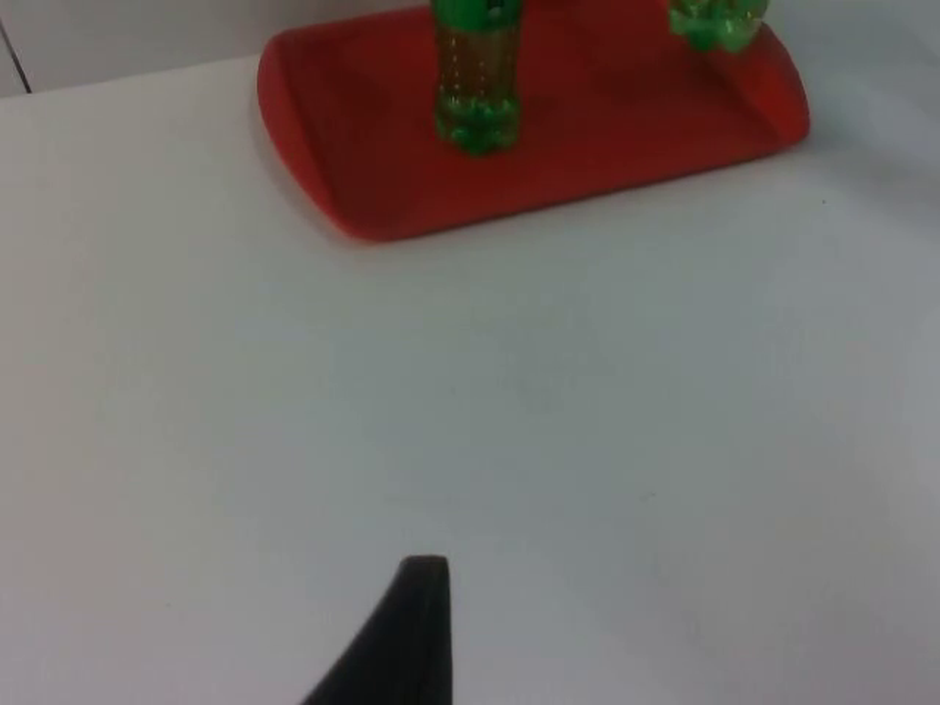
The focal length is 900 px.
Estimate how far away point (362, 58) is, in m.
0.71
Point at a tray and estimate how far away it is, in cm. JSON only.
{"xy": [588, 162], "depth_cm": 63.2}
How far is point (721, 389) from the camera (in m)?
0.51
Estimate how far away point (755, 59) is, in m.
0.69
